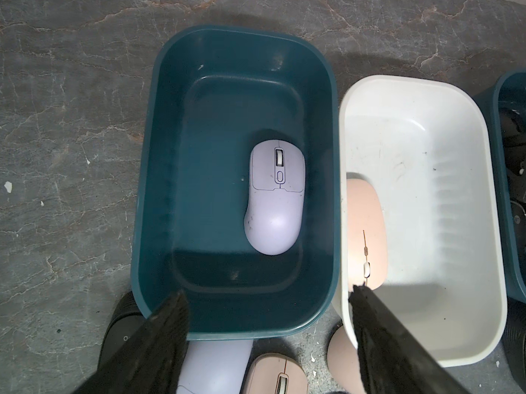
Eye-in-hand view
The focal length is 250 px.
<question>Is it true or false that the lavender mouse located at x=276, y=199 lies on the side of the pink mouse located at x=365, y=222 opposite the right?</question>
<answer>True</answer>
<question>If I drag the lavender mouse located at x=276, y=199 straight away from the pink mouse located at x=365, y=222, which way does it move in the image, right or left?</question>
<answer>Left</answer>
<question>If the robot shifts sideways to the camera's right, does it go away from or toward the white box located at x=491, y=183?</question>
<answer>Toward</answer>
